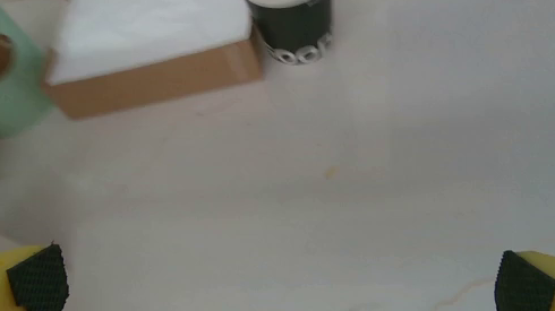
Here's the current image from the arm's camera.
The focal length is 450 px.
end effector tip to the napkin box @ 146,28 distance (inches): 15.7
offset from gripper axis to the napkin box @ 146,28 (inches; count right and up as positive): [-5.3, -2.2]
